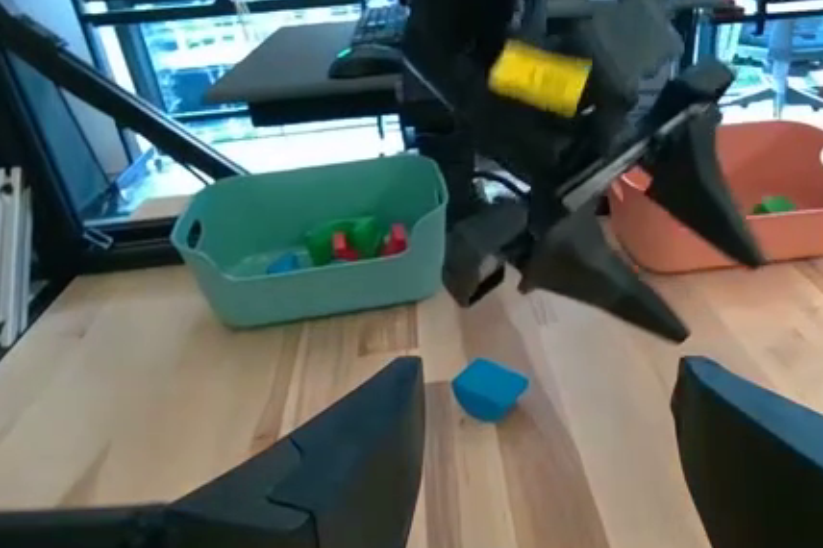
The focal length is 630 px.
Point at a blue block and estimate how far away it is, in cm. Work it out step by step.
Pixel: (491, 387)
Opposite edges: (470, 412), (503, 365)
Span in pixels = sqrt((503 - 470)^2 + (412 - 365)^2) = 57 px
Actual span: about 3.5 cm
Distance from the camera = focal length * actual span / span in pixels = 630 * 3.5 / 57 = 38.7 cm
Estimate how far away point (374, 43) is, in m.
0.97
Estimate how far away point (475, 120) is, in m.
0.30
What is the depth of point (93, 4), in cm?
268.8
